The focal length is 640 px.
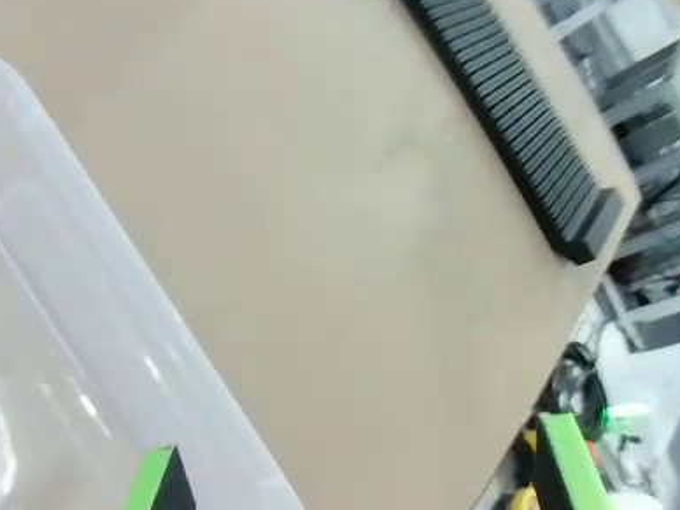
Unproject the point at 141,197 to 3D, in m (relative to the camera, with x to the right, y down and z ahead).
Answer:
(-0.140, -0.041, 0.432)

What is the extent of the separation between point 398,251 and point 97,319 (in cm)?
32.4

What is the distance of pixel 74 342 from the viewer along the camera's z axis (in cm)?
36.5

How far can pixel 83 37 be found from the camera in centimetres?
44.0

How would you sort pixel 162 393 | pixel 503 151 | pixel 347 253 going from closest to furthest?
pixel 162 393 → pixel 347 253 → pixel 503 151

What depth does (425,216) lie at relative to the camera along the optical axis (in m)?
0.64

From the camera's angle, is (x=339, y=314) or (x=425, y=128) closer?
(x=339, y=314)

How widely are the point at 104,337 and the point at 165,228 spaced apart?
0.12m

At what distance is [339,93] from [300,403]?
1.017 ft

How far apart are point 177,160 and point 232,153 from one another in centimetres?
5.3

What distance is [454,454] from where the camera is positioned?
0.56 metres

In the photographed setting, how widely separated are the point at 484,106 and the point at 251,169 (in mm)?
371

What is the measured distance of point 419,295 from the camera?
59.8 cm

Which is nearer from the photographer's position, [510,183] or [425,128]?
[425,128]

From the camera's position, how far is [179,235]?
443 mm

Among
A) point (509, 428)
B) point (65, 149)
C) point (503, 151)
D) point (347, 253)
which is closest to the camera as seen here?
point (65, 149)

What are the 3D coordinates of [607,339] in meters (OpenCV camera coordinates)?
(0.483, 0.149, 1.071)

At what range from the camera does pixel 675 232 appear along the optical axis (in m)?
2.52

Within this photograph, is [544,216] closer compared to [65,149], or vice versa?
[65,149]

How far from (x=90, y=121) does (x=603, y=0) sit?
2.17 m

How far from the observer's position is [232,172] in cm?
49.6

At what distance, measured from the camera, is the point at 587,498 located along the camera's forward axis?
105 mm

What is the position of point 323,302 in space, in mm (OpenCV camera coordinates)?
(-13, 38, 515)
